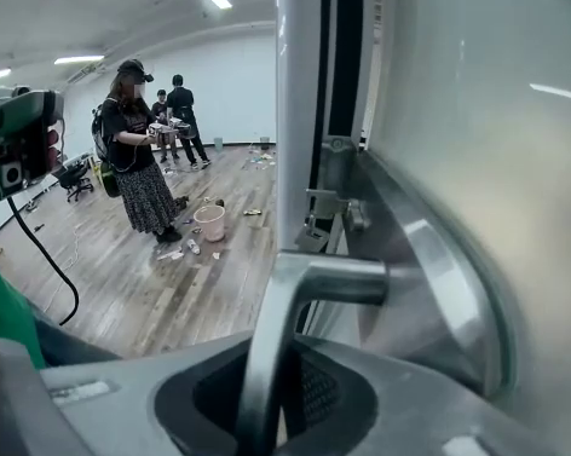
point-to-point distance the point at <185, 160>–the dark skirt at <144, 197>	2.3 metres
more remote of the point at <142, 322> and the point at <196, 247>	the point at <196, 247>
nearer the camera, the point at <185, 160> or the dark skirt at <144, 197>	the dark skirt at <144, 197>
which farther the point at <117, 140> or the point at <267, 174>	the point at <267, 174>
depth diff the point at <237, 144> - the point at <254, 163>	0.9 metres
the point at <267, 174> to the point at <142, 322> dist	2.3 metres
